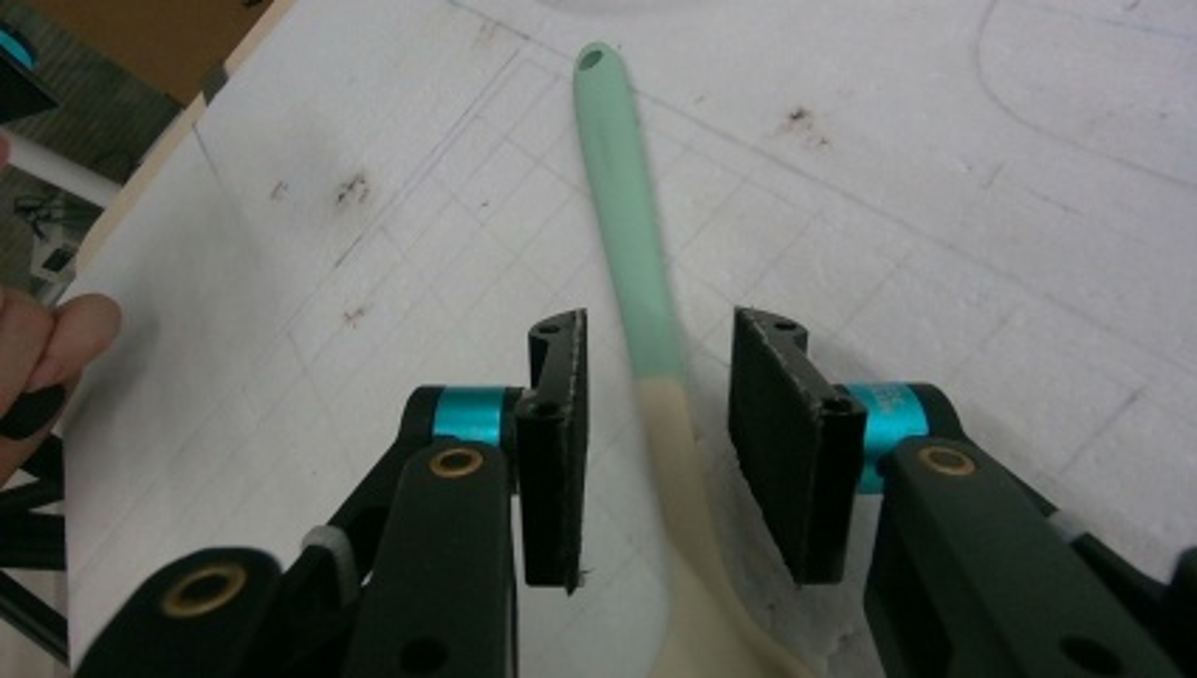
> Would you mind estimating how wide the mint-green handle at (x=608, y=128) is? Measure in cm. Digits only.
1.4
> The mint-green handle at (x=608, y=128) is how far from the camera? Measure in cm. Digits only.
16.2
